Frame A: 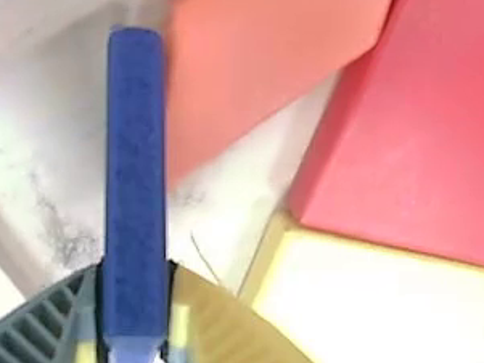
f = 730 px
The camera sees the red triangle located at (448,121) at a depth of 13.7 centimetres.
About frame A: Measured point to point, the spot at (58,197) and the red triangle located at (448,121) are 7.2 centimetres apart.
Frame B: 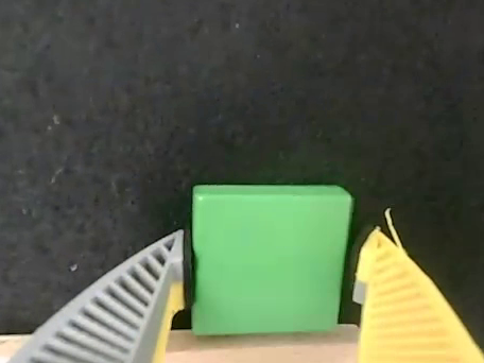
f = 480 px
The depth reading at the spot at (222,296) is 12.0 centimetres.
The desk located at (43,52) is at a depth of 10.0 centimetres.
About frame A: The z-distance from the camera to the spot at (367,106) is 13.2 centimetres.
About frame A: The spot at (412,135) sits 13.7 centimetres from the camera.
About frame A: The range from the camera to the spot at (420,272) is 15.3 centimetres.
